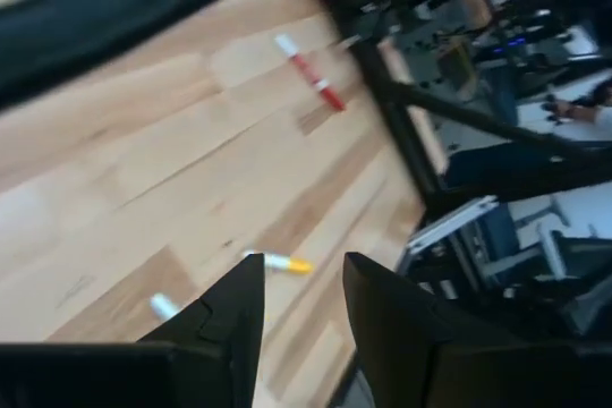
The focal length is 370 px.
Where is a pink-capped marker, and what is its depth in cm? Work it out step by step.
Pixel: (319, 83)
Edges: (277, 35), (342, 109)
Span in the image = √((342 − 277)² + (109 − 35)²) = 98 px
True span ≈ 13.1 cm
Distance = focal length × true span ÷ span in the image = 370 × 13.1 ÷ 98 = 49.5 cm
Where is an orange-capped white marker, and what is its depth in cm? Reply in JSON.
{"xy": [296, 265], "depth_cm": 37.0}
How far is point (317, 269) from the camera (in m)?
0.405
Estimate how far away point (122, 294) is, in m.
0.255
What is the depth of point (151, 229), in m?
0.281
